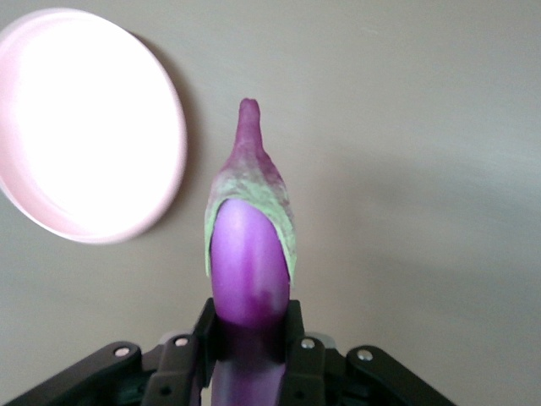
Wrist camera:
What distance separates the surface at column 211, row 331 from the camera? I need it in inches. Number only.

5.2

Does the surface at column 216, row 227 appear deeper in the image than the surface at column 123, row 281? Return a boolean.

false

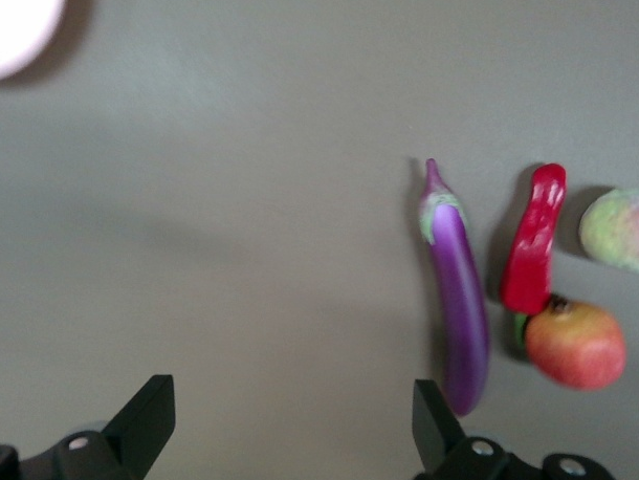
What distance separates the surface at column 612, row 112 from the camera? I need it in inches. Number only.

14.1

